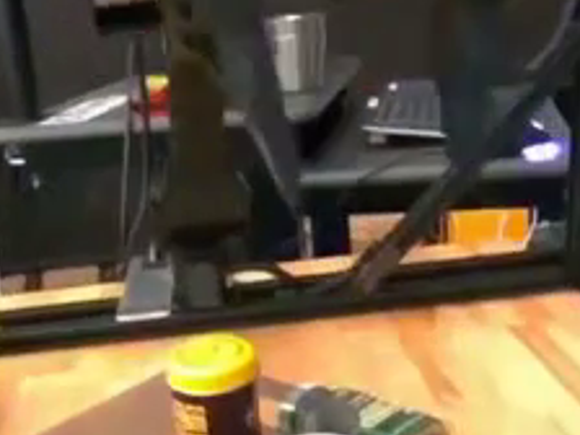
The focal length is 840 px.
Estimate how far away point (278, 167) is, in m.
0.279
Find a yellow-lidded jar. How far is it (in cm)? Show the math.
Location: (213, 361)
Edge pixels: (177, 431), (257, 427)
Size in pixels = √((257 - 177)² + (431 - 427)²) = 80 px
Physical size ≈ 4.2 cm
Depth = focal length · physical size / size in pixels = 840 · 4.2 / 80 = 44.1 cm
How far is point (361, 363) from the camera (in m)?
0.681
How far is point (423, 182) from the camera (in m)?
1.010
